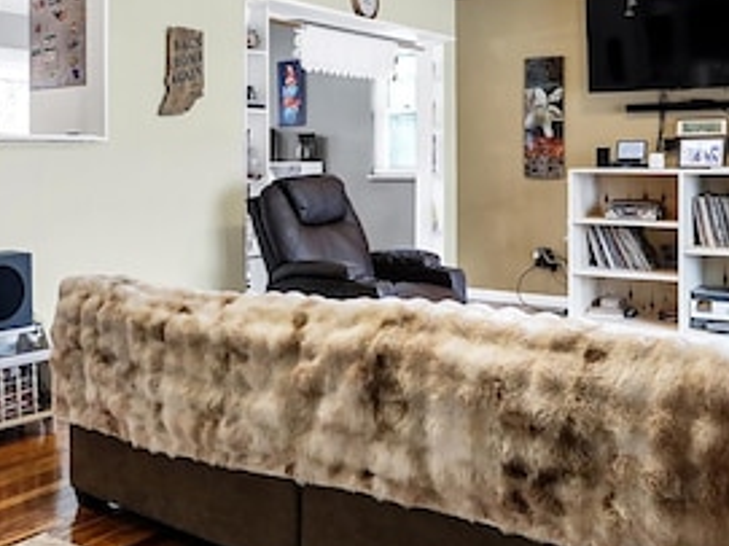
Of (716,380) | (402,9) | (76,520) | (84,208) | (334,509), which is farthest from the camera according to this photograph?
(402,9)

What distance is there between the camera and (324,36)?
5.64 m

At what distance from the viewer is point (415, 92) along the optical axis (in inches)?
271

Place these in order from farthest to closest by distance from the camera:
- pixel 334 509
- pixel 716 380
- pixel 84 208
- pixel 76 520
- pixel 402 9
pixel 402 9 > pixel 84 208 > pixel 76 520 > pixel 334 509 > pixel 716 380

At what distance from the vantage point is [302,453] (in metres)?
2.21

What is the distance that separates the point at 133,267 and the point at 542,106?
349 centimetres

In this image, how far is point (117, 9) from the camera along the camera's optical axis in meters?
4.06

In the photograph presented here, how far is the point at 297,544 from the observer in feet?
7.62

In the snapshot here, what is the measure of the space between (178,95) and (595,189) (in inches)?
125

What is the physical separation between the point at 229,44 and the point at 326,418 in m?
3.12

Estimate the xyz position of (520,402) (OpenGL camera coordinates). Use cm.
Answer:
(31, -26, -191)

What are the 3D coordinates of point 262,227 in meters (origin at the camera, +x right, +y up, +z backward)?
(-0.52, 0.24, -4.38)

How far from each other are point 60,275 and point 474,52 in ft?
13.0

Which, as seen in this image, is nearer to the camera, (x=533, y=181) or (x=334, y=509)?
(x=334, y=509)

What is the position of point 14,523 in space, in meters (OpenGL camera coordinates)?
(-1.08, -0.77, -2.72)

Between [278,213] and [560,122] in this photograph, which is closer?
[278,213]

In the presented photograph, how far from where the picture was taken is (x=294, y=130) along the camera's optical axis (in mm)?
6595

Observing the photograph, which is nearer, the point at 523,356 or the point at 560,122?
the point at 523,356

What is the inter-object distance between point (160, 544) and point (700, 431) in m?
1.56

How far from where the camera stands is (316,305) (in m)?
2.25

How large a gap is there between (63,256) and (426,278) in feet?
6.16

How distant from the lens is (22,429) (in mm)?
3652

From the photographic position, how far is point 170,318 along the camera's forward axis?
7.87ft
